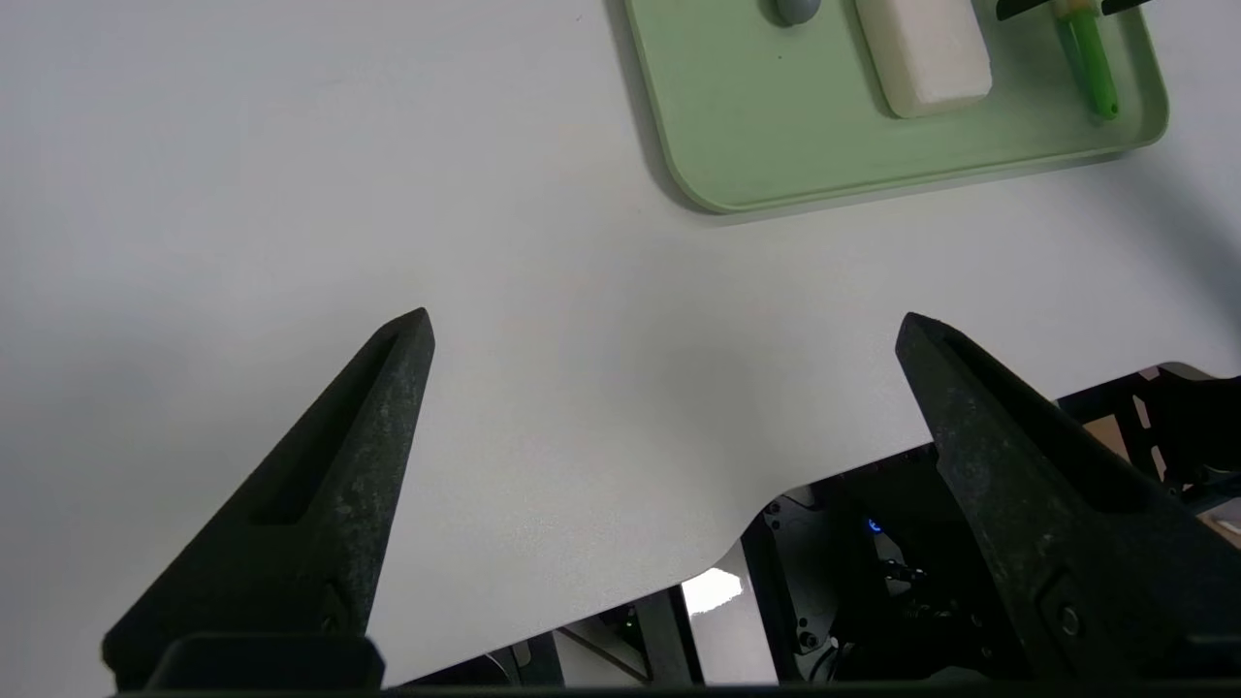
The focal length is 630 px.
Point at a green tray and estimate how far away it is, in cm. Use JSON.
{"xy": [781, 134], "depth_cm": 33.9}
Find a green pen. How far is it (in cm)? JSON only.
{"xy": [1097, 71], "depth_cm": 40.7}
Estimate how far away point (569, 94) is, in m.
0.31
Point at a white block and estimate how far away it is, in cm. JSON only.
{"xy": [924, 35], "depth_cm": 34.3}
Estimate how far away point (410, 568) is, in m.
0.26
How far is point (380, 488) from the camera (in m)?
0.10
